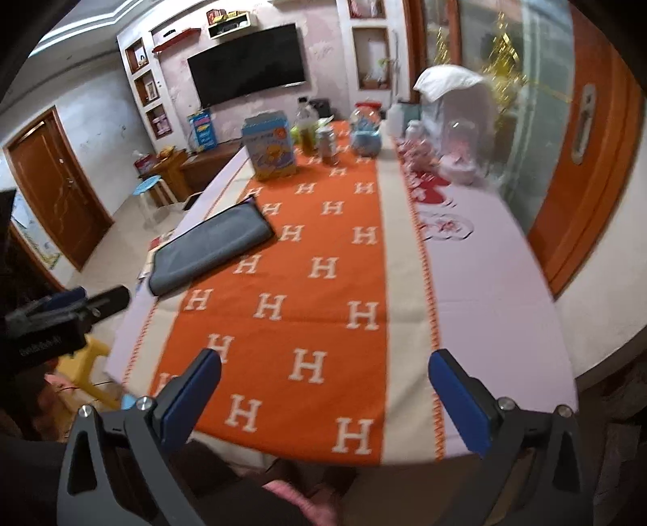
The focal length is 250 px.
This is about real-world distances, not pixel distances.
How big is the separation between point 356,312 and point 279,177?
48.7 cm

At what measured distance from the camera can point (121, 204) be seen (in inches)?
105.12

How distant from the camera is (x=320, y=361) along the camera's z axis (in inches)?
12.73

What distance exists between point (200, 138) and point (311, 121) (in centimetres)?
217.2

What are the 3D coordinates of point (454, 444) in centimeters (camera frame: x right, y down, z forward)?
(16.0, 20.4, 22.3)

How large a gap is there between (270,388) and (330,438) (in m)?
0.10

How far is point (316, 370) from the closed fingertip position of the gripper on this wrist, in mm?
206

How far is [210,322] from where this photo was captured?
386 mm

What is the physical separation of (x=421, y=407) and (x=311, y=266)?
0.29 metres

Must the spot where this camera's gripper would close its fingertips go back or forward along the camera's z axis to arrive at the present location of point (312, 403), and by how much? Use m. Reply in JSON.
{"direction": "forward", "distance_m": 0.159}

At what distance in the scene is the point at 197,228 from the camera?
556mm

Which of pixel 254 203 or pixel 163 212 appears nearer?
pixel 254 203

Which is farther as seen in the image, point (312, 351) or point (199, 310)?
point (199, 310)

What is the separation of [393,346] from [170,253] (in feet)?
1.71

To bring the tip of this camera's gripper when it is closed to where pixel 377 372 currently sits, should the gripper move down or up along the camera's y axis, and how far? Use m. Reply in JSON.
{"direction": "down", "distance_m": 0.085}

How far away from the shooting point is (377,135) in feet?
2.10

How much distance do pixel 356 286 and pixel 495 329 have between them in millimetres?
238

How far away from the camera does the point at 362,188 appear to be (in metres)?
0.57

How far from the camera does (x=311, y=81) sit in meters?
1.70

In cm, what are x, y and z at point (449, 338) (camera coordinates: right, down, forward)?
(17.8, 8.5, 31.5)

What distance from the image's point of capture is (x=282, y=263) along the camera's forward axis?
44.7 centimetres

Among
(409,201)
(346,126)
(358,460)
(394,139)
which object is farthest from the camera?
(346,126)

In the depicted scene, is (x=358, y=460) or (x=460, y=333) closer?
(x=358, y=460)

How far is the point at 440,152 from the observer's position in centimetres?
60.7

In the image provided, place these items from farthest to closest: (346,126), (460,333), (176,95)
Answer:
(176,95) → (346,126) → (460,333)

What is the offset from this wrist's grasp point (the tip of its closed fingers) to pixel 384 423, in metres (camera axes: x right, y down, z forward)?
(0.072, 0.139, 0.130)

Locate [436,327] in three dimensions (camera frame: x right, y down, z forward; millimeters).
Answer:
(162, 71, 329)
